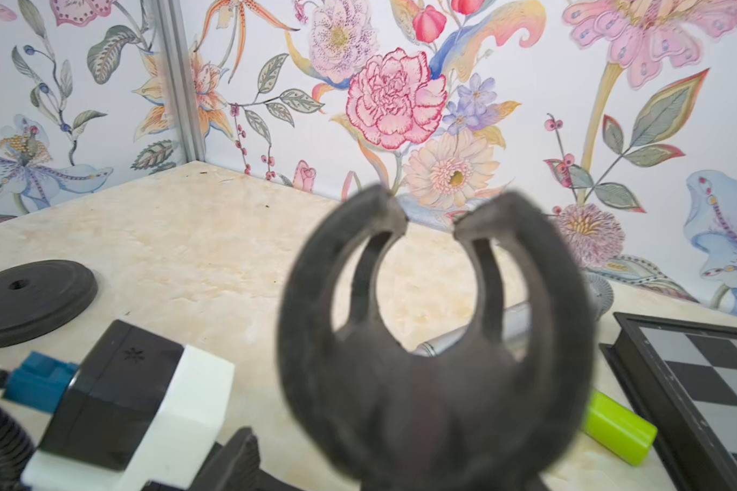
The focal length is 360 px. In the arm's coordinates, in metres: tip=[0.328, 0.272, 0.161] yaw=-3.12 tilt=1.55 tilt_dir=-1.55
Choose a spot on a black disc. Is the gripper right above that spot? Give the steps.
Black disc: pixel (23, 302)
Going straight down, the gripper lands at: (368, 451)
Gap right in the picture ~ -0.314 m
Gap up in the picture ~ 0.208 m
Picture right, in the arm's axes = (cos(yaw), sin(yaw)) = (cos(-3.12), sin(-3.12)) = (-1.000, -0.022)
Picture up, in the arm's axes = (-sin(yaw), cos(yaw)) = (0.022, -1.000)
Move = gap right * picture right + gap up * picture up = -0.314 * (-1.000, -0.022) + 0.208 * (0.022, -1.000) = (0.319, -0.201) m
Goal = tip + move = (0.328, 0.272) + (0.319, -0.201) = (0.647, 0.071) m
Distance to move = sqrt(0.319**2 + (-0.201)**2) = 0.377 m
Lined up (within 0.02 m)? 0.377 >= 0.02, so no
